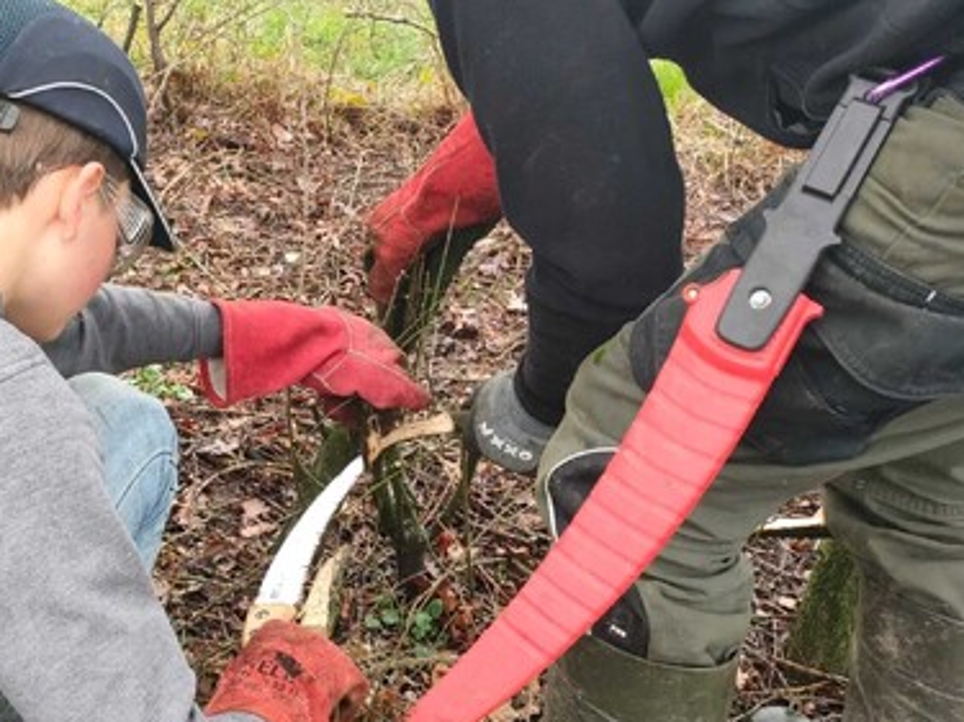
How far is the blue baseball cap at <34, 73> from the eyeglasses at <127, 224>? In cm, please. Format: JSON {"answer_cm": 14.4}
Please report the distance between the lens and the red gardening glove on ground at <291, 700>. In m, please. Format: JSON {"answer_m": 1.081}
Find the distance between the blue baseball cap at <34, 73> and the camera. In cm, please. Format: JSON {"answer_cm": 103.6}
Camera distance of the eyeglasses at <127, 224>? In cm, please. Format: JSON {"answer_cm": 113.8}
